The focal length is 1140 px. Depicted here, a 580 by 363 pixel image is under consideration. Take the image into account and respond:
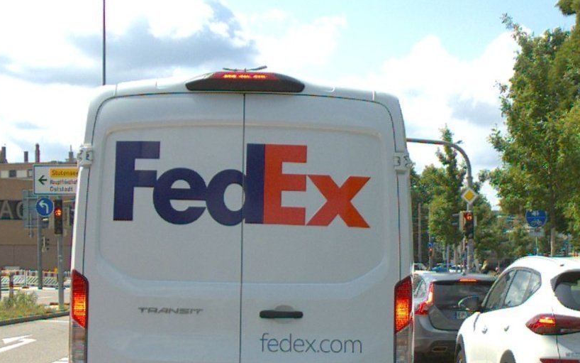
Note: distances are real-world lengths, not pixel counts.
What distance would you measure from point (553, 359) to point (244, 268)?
3655 mm

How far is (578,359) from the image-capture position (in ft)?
29.1

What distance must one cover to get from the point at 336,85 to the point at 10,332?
768 inches

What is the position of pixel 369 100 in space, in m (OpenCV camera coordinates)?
(0.44, -0.43, 6.46)

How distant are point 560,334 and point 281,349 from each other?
3.57 m

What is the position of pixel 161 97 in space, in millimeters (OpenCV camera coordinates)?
(-716, -442, 6405)

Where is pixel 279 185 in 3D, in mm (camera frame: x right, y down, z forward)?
(-58, 20, 6329)

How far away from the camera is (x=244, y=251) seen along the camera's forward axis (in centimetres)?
624

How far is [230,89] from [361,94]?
734mm

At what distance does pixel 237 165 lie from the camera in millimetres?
6289

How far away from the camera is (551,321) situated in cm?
900

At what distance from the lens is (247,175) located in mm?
6304

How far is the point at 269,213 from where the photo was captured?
20.5 ft

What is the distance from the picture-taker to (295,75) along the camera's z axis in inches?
248

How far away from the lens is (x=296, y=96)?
635cm

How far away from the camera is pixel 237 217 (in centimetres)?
623
